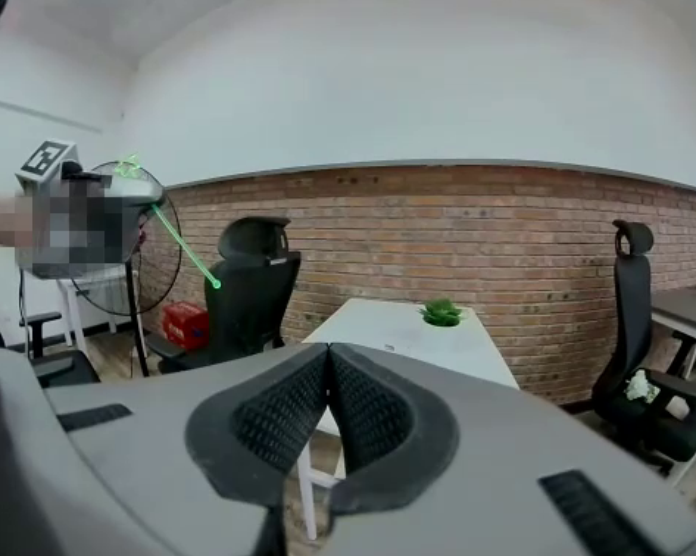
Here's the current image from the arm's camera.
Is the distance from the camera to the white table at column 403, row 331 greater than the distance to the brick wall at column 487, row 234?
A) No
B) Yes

A)

